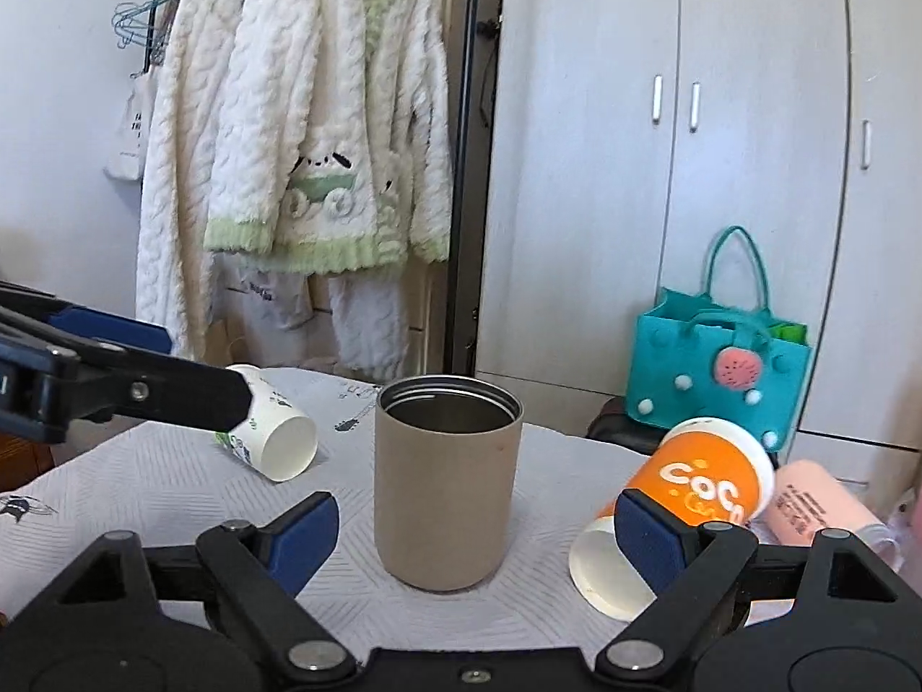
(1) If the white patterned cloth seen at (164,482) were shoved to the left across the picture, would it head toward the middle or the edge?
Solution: The edge
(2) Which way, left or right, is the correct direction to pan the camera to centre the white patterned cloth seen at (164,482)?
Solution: Left
